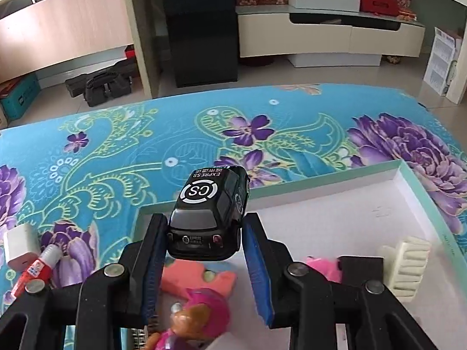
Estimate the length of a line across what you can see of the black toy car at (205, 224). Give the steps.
Actual size ~ 4.5 cm
Endpoints: (200, 261), (215, 166)
Apparent size = sqrt((215 - 200)**2 + (261 - 166)**2) = 96 px
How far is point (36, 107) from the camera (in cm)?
140.6
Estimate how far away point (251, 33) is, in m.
1.184
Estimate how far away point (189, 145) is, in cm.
33.5
